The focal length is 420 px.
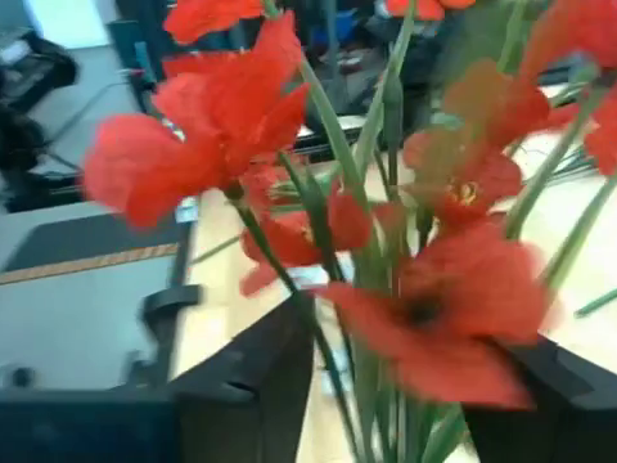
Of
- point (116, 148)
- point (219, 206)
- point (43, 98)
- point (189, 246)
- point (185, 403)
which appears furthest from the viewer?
point (43, 98)

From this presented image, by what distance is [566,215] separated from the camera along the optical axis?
0.48m

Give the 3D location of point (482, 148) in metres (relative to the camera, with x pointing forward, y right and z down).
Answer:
(0.085, 0.037, -0.017)

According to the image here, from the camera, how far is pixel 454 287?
0.08 meters

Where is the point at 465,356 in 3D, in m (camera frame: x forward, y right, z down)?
(0.074, 0.029, 0.023)

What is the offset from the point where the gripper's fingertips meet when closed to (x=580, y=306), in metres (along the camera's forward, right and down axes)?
(0.252, 0.230, 0.049)

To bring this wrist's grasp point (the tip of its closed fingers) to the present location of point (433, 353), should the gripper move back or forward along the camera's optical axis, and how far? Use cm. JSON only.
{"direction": "back", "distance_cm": 3.2}

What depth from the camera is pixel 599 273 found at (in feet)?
1.28

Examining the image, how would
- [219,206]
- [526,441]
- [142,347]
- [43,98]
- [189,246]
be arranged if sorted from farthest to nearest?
[43,98] → [219,206] → [189,246] → [142,347] → [526,441]

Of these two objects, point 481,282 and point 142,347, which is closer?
point 481,282

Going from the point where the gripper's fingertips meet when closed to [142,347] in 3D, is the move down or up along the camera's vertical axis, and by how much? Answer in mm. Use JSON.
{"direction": "down", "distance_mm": 108}

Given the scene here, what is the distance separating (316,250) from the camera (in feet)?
0.32

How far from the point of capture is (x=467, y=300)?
79 millimetres

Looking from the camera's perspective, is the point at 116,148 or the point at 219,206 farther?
the point at 219,206

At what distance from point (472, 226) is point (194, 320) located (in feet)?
1.23

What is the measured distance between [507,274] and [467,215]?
16 mm

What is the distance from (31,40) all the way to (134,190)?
800 mm

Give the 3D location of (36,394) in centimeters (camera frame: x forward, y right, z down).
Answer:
(3.6, -2.3, 1.4)

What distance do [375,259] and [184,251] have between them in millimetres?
462

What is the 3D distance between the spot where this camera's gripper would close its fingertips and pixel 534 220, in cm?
44.9

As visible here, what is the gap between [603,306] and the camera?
1.167ft

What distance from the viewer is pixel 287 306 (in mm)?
92

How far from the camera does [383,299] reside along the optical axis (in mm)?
88

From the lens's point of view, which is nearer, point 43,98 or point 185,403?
point 185,403

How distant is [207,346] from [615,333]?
35.8 cm

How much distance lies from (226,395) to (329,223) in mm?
48

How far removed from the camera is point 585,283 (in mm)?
382
